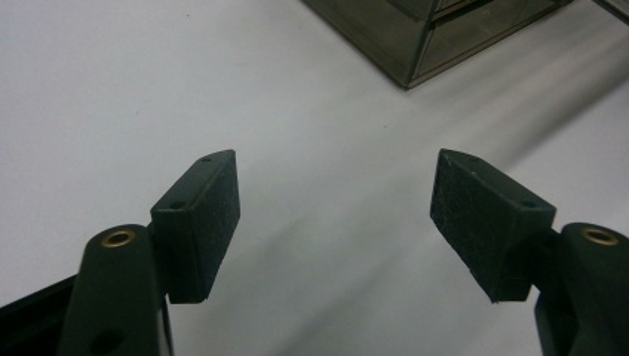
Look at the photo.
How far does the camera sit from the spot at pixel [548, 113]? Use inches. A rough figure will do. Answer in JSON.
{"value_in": 6}

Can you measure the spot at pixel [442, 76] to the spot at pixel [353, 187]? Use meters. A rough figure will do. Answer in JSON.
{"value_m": 0.09}

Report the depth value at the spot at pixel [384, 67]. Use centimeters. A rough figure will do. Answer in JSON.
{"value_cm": 16}

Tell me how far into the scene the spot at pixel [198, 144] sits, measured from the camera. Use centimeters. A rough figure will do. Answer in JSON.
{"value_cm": 14}

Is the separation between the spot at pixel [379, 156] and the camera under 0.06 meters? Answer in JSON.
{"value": false}

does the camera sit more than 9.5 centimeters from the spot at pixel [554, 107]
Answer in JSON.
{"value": true}

